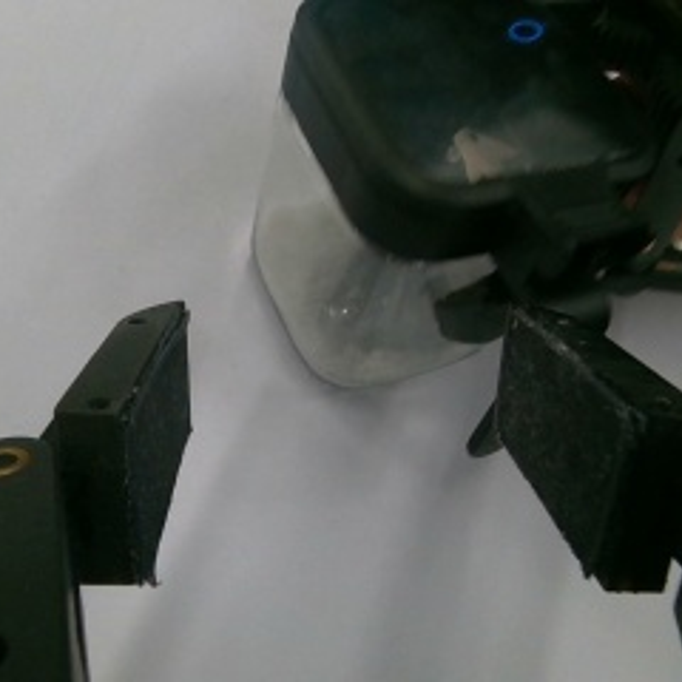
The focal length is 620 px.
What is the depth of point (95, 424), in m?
0.07
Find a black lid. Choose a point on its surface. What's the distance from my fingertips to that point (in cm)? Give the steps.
Where the fingertips would meet: pixel (339, 352), depth ~ 11.2 cm
Black lid: pixel (453, 100), depth ~ 13.4 cm
Ahead = object depth - fingertip depth = 13.4 - 11.2 = 2.2 cm
Right of the fingertips ~ 2.7 cm
Down from the fingertips ~ -5.4 cm
Straight-line distance = sqrt(ahead**2 + right**2 + down**2) = sqrt(2.2**2 + 2.7**2 + (-5.4)**2) = 6.4 cm
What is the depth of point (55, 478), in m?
0.07
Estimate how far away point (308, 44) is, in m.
0.14
